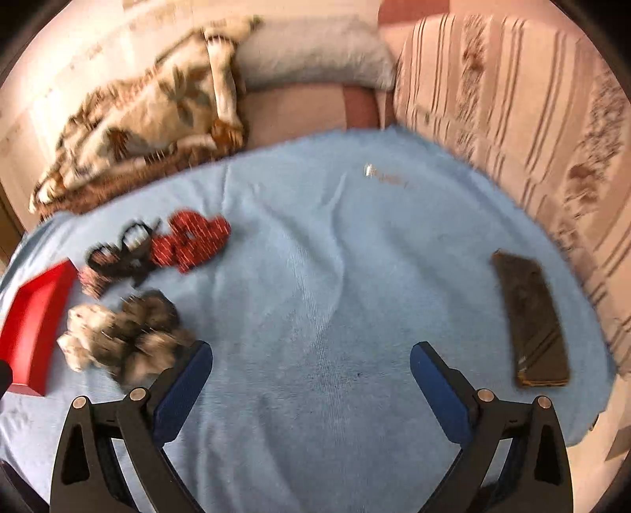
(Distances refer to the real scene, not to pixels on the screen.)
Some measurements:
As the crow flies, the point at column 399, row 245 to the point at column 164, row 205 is 389 mm.
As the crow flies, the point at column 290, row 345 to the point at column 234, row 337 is 49 mm.
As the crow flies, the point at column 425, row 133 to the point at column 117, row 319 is 613 mm.
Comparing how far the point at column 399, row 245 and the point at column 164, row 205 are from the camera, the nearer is the point at column 399, row 245.
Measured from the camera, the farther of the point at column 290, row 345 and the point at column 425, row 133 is the point at column 425, row 133.
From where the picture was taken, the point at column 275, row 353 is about 174 mm away.
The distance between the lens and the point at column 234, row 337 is 187 mm.
